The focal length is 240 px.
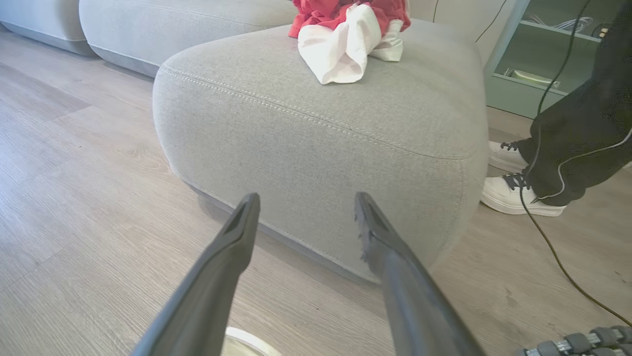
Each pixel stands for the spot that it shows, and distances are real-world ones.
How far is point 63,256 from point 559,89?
2.102 m

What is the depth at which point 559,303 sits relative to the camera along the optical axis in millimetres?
495

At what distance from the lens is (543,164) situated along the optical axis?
2.128 ft

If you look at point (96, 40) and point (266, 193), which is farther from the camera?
point (96, 40)

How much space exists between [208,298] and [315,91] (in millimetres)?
288

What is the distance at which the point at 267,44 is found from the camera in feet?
1.365

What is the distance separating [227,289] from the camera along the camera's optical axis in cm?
7.4

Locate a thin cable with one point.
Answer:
[554, 252]

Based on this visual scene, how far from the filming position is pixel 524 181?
2.238 feet

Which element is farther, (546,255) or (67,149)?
(67,149)

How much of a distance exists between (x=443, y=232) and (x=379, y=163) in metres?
0.120

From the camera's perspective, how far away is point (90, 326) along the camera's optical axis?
0.385 meters

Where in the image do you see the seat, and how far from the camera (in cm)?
[320,148], 29.7 cm

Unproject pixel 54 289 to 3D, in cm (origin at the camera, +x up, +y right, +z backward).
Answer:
(-21.8, -48.0, -42.0)

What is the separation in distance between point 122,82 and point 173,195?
2.868 feet

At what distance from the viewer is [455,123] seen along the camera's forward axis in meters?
0.296

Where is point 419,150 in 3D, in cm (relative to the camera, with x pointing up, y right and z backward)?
(2.3, 11.8, -27.0)

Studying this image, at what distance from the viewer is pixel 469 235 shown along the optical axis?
623 millimetres
